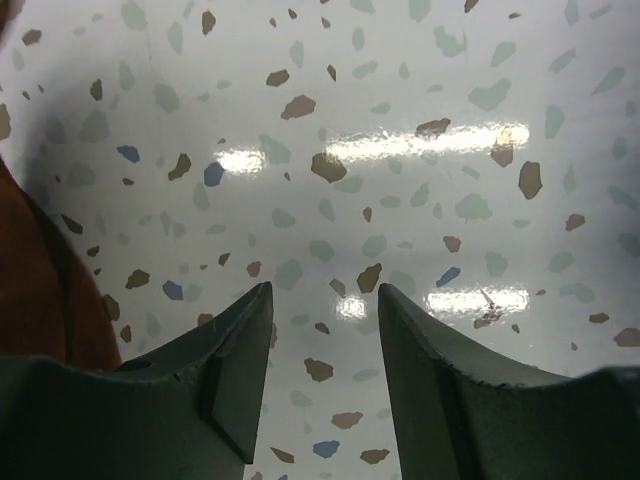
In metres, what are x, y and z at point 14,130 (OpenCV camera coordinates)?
(-0.205, -0.076, 0.254)

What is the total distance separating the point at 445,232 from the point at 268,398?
0.157 m

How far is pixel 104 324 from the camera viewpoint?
266mm

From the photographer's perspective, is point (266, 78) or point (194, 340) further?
point (266, 78)

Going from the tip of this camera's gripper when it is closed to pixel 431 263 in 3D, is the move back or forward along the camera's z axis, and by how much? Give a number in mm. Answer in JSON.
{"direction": "forward", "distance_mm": 82}

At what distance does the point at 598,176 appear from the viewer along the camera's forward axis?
0.211 metres

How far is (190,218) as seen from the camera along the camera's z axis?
24.7cm

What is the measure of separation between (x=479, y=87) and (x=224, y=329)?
0.624ft

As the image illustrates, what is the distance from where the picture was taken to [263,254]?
0.245m

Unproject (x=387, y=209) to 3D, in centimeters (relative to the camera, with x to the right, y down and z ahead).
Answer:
(3.5, -2.1, 23.0)

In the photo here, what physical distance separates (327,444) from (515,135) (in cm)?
22.3

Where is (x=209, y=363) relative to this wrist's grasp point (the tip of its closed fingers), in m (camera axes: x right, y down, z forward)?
(-0.022, 0.005, -0.073)

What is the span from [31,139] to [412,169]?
0.803 ft

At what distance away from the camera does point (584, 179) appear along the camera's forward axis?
0.212 metres

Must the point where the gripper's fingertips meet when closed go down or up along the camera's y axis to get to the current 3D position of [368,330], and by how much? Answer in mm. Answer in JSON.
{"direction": "down", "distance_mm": 34}

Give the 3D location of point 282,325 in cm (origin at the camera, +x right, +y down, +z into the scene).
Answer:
(-2.9, 5.1, 25.1)

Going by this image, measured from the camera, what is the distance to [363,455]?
0.848 feet

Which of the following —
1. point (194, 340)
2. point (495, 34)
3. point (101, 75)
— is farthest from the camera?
point (101, 75)

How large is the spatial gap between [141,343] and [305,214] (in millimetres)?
146

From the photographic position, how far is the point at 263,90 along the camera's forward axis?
22.8 cm

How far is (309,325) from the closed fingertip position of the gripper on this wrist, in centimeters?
10.4

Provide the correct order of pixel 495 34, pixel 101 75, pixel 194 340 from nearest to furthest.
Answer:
pixel 194 340
pixel 495 34
pixel 101 75

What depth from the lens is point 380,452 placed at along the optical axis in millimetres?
256

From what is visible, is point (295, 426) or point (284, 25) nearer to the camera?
point (284, 25)

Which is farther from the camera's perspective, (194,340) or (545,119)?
(545,119)

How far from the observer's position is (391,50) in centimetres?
21.5

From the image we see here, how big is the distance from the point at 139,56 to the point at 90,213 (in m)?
0.105
